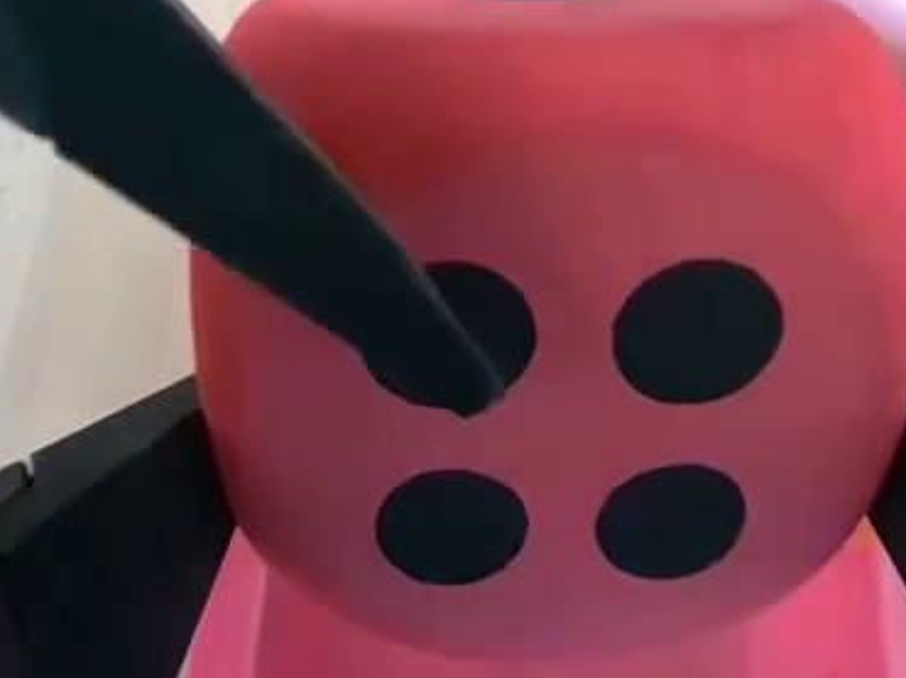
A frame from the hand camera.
Input: What's the camera's distance to the red die at (547, 287)? Measure in cm. Reply in plain English.
Output: The photo places the red die at (547, 287) at a depth of 7.4 cm.
Input: Which way is the red die at (547, 287) from the fingertips, left or right, and how far? Measure in cm. Reply in plain English.
Output: The lateral move that lines the hand up with the red die at (547, 287) is 0.4 cm to the left.
